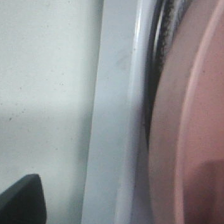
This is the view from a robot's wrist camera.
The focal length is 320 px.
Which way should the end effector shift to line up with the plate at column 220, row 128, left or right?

right

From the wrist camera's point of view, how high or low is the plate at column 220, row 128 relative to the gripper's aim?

up by 0.014 m

